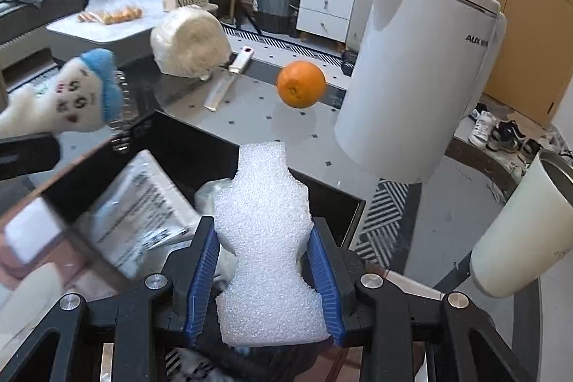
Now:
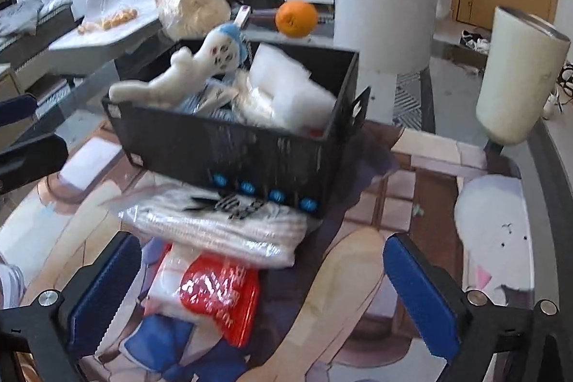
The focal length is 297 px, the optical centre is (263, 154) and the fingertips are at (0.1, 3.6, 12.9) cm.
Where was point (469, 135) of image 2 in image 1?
[445, 267]
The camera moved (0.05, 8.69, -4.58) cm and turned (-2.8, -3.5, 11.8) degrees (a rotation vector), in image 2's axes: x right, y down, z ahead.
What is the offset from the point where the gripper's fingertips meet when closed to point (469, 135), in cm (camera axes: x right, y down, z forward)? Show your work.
Same point in image 1: (445, 267)
Lens distortion: too large to triangulate
Depth ≈ 24.8 cm
Right of the camera ≈ 21.0 cm
Down from the camera ≈ -1.9 cm
From the fingertips = (right, down, depth) − fingertips = (21.0, -1.9, 24.8) − (0.1, 3.6, 12.9) = (20.9, -5.5, 11.9) cm
If I closed now, would that point be between the fingertips? no
